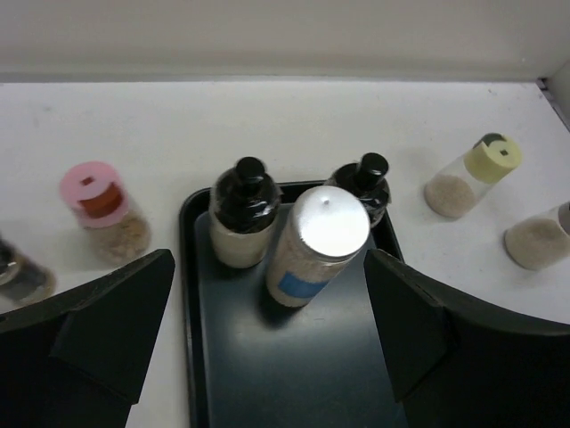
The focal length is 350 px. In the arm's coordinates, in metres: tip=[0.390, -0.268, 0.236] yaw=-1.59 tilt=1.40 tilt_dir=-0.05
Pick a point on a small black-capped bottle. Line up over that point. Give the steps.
Small black-capped bottle: pixel (246, 195)
Where the gripper would land: (232, 345)
Gap right in the image ≈ -0.003 m
Gap up in the image ≈ 0.094 m
Image right, in the arm's axes = (cos(yaw), sin(yaw)) = (cos(-1.59), sin(-1.59)) = (-0.019, -1.000)
Image up, in the arm's axes = (-sin(yaw), cos(yaw)) = (1.000, -0.019)
Move = gap right * image right + gap up * image up = -0.003 * (-0.019, -1.000) + 0.094 * (1.000, -0.019) = (0.094, 0.001) m
Target = tip + move = (0.390, -0.268) + (0.094, 0.001) = (0.484, -0.267) m
Length of the move = sqrt(0.094^2 + 0.001^2) = 0.094 m
Lined up before the move (within 0.02 m)? 0.094 >= 0.02, so no
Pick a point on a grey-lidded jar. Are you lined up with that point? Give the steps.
Grey-lidded jar: pixel (327, 227)
Where the gripper would land: (232, 345)
Gap right in the image ≈ 0.053 m
Gap up in the image ≈ 0.056 m
Image right, in the arm's axes = (cos(yaw), sin(yaw)) = (cos(-1.59), sin(-1.59)) = (-0.019, -1.000)
Image up, in the arm's axes = (-sin(yaw), cos(yaw)) = (1.000, -0.019)
Move = gap right * image right + gap up * image up = 0.053 * (-0.019, -1.000) + 0.056 * (1.000, -0.019) = (0.055, -0.054) m
Target = tip + move = (0.390, -0.268) + (0.055, -0.054) = (0.445, -0.322) m
Length of the move = sqrt(0.055^2 + (-0.054)^2) = 0.077 m
Lined up (within 0.02 m)? 0.077 >= 0.02, so no
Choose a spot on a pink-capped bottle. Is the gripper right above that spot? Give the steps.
Pink-capped bottle: pixel (92, 189)
Where the gripper would land: (232, 345)
Gap right in the image ≈ -0.126 m
Gap up in the image ≈ 0.097 m
Image right, in the arm's axes = (cos(yaw), sin(yaw)) = (cos(-1.59), sin(-1.59)) = (-0.019, -1.000)
Image up, in the arm's axes = (-sin(yaw), cos(yaw)) = (1.000, -0.019)
Move = gap right * image right + gap up * image up = -0.126 * (-0.019, -1.000) + 0.097 * (1.000, -0.019) = (0.099, 0.124) m
Target = tip + move = (0.390, -0.268) + (0.099, 0.124) = (0.489, -0.144) m
Length of the move = sqrt(0.099^2 + 0.124^2) = 0.159 m
Lined up (within 0.02 m)? 0.159 >= 0.02, so no
